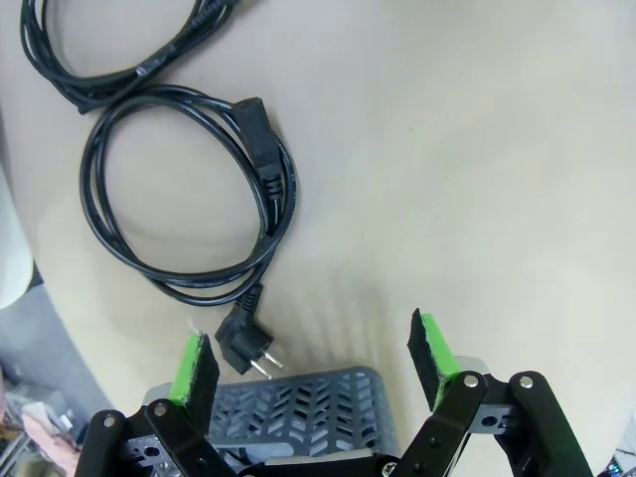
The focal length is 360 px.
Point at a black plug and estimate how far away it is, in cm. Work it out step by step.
Location: (243, 342)
Opposite edges: (219, 343), (263, 331)
Apparent span = sqrt((263 - 219)**2 + (343 - 331)**2) = 46 px
Actual span ~ 3.4 cm
Depth = focal length * actual span / apparent span = 360 * 3.4 / 46 = 26.6 cm
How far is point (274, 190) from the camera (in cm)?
21.1
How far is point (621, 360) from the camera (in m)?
0.27
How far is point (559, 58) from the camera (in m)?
0.18
